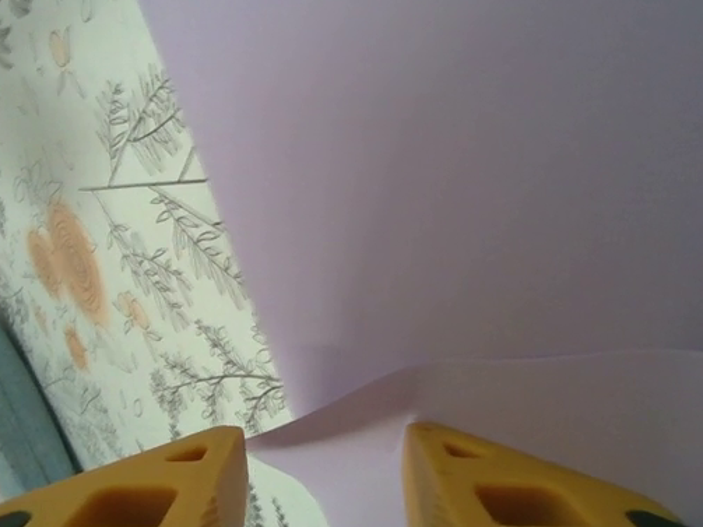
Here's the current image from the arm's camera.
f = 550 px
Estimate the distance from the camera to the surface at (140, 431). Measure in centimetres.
20.1
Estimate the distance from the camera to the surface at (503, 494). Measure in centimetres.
7.4
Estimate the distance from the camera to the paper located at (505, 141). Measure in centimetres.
6.5
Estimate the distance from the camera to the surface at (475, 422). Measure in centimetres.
8.2
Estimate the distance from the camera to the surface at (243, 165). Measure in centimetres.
10.1
